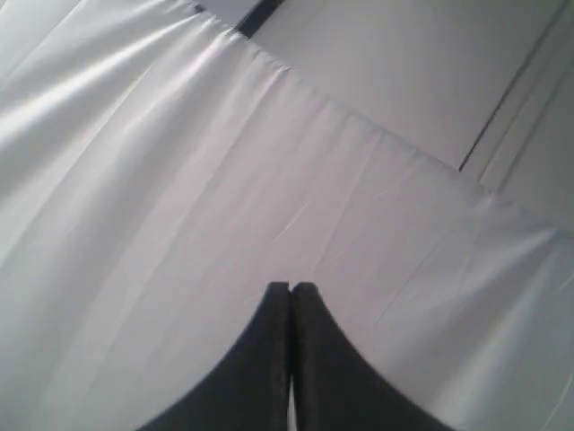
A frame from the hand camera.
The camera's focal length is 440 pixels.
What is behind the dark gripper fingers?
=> A large sheet of pale, hanging fabric is behind the dark gripper fingers.
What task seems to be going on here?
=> No clear task is visible.
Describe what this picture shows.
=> A tilted view shows a large pale cloth with soft folds hanging in front of a plain light surface with dark lines, with dark gripper fingers at the bottom.
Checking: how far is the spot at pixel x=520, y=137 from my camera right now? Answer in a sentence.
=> I'd say 107.9 cm.
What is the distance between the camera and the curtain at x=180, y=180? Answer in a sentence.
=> Its depth is about 81.1 cm.
